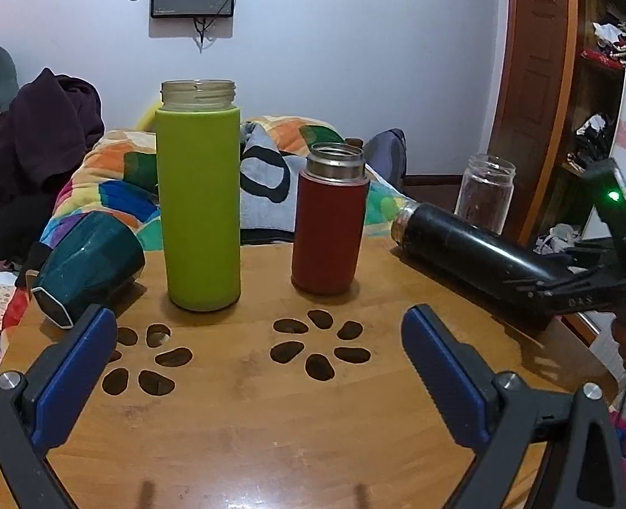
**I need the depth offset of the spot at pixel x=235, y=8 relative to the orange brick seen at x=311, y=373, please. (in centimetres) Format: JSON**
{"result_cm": null}

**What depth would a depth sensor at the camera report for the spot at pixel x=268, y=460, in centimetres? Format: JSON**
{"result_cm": 17.0}

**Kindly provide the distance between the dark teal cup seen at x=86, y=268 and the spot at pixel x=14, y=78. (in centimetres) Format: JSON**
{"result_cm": 170.4}

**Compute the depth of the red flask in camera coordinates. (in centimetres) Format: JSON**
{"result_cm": 27.9}

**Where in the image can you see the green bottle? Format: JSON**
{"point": [198, 206]}

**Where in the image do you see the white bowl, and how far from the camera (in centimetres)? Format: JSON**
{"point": null, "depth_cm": null}

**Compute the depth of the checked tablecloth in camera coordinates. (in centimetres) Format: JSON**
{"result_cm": null}

